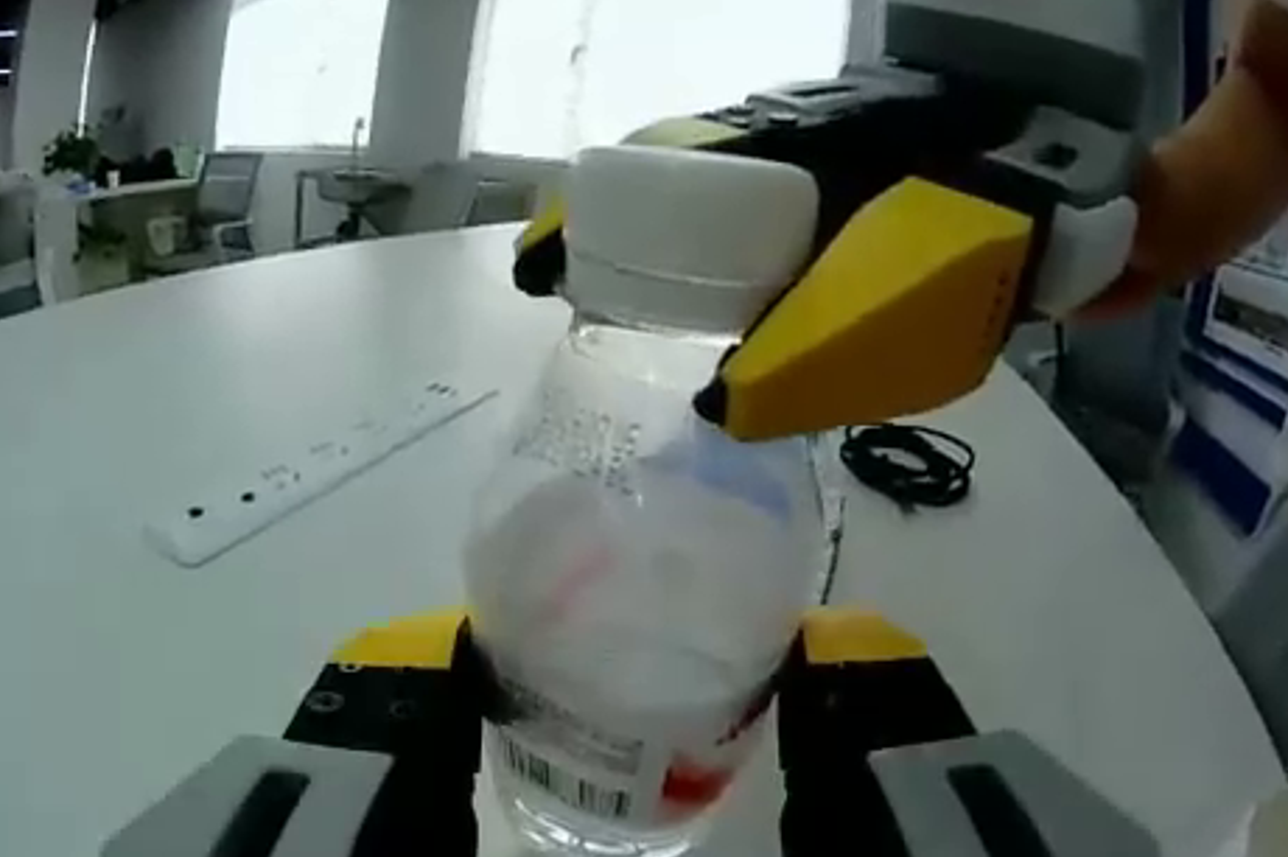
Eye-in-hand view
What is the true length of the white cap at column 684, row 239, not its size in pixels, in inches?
roughly 1.2 inches
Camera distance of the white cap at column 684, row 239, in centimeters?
roughly 6.5 centimeters
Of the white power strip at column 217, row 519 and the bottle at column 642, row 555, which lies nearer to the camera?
the bottle
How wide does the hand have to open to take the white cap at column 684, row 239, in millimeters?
roughly 21 millimeters
